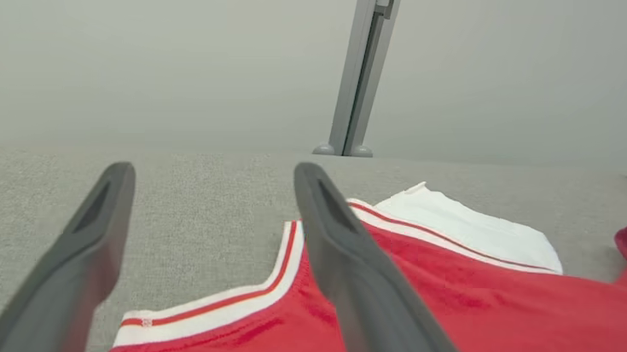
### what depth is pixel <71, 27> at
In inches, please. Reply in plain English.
In camera coordinates, pixel <71, 27> has a depth of 22.6 inches.

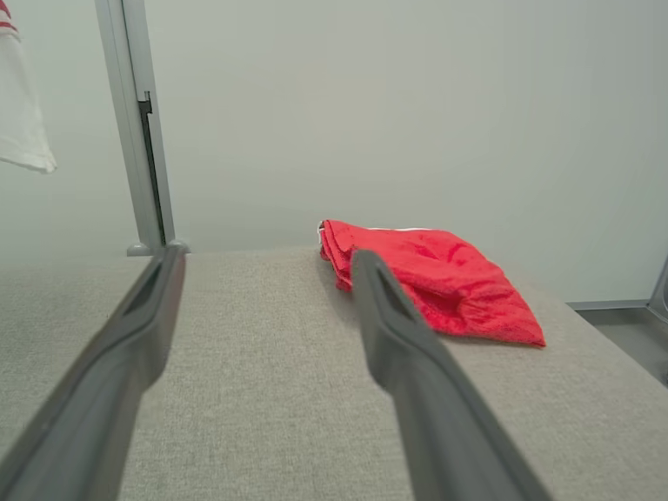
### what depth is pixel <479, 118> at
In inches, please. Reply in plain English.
In camera coordinates, pixel <479, 118> has a depth of 28.3 inches.

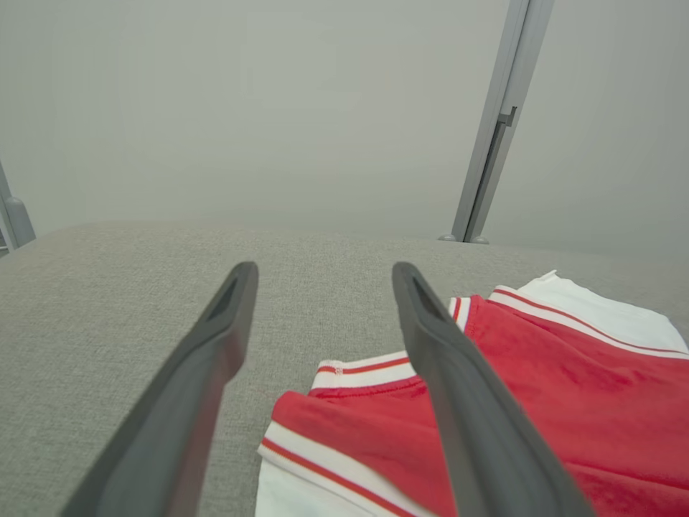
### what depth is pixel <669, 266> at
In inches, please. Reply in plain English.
In camera coordinates, pixel <669, 266> has a depth of 17.2 inches.

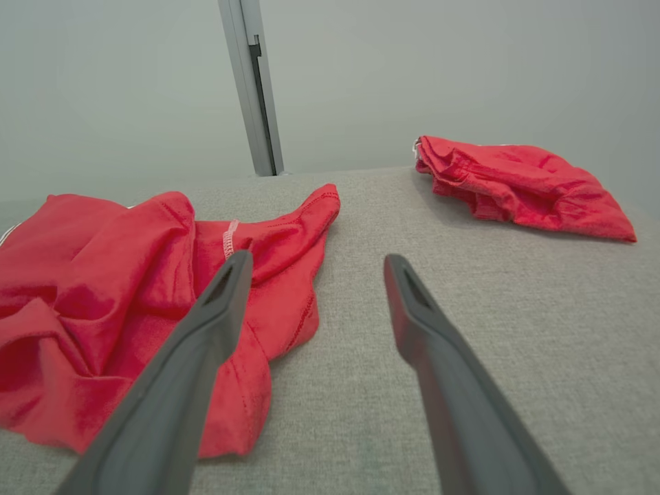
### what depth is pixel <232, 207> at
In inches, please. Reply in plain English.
In camera coordinates, pixel <232, 207> has a depth of 13.3 inches.

